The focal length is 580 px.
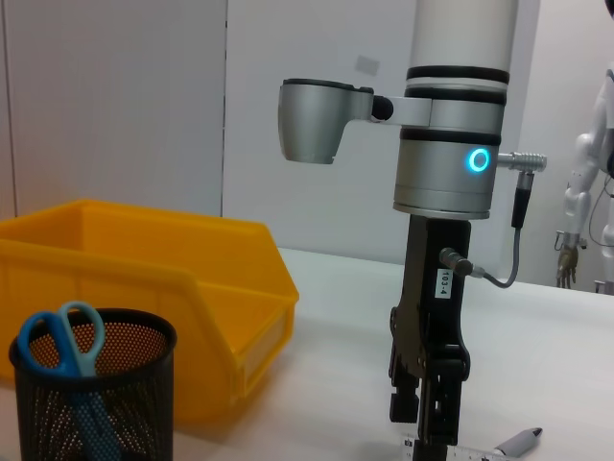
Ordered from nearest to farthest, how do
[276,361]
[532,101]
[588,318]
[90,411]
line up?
[90,411], [276,361], [588,318], [532,101]

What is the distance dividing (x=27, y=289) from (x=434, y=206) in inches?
11.47

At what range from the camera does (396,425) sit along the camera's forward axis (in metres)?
0.43

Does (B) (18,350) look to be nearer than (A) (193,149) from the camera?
Yes

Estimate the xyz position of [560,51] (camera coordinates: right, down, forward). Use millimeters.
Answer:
(1010, -704, 2287)

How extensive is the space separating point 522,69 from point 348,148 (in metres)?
0.24

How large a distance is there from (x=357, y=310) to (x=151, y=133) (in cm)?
30.1

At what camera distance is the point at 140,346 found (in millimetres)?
349

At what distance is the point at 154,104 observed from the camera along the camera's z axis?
25.69 inches

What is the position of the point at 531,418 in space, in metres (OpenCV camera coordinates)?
(0.178, 0.143, 0.456)

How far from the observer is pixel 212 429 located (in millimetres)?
416

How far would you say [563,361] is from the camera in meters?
0.56

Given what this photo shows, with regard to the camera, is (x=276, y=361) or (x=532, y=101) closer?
(x=276, y=361)

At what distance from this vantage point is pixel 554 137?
2370 millimetres

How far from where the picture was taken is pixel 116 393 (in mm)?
281

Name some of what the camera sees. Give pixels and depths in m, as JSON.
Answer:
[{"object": "pen", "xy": [518, 441], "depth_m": 0.413}, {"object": "bin", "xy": [145, 287], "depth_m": 0.389}, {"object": "holder", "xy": [92, 402], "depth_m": 0.279}]

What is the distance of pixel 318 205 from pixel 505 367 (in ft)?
1.22

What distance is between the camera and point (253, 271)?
1.659ft
